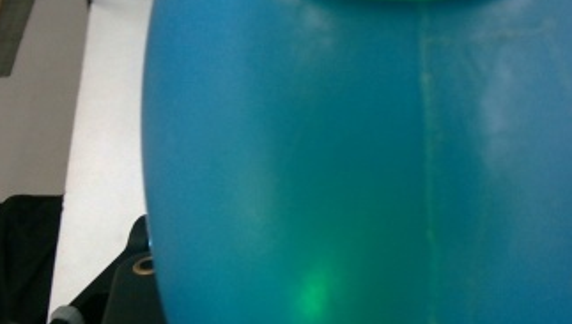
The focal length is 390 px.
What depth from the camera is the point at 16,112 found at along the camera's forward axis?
104.5 centimetres

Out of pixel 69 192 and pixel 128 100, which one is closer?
pixel 69 192

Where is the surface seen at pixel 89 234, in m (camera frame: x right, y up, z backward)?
(-0.124, -0.046, -0.246)

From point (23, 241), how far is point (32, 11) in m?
1.16

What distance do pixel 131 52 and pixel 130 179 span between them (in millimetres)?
120

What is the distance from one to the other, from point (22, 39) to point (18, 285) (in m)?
1.11

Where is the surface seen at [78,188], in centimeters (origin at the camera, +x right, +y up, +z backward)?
(-14.0, -1.8, -26.3)

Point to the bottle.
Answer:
(386,179)

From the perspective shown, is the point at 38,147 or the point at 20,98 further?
the point at 20,98

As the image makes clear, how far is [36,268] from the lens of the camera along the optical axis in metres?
0.35

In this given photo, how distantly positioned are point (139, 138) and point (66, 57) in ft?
3.38

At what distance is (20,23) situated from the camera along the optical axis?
3.961 ft

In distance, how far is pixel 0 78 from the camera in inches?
43.67

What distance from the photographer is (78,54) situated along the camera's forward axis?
1.12 m

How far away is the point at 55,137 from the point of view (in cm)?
99.7

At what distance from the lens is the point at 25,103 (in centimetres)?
105.8

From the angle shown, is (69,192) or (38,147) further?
(38,147)

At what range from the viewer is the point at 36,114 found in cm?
103.8
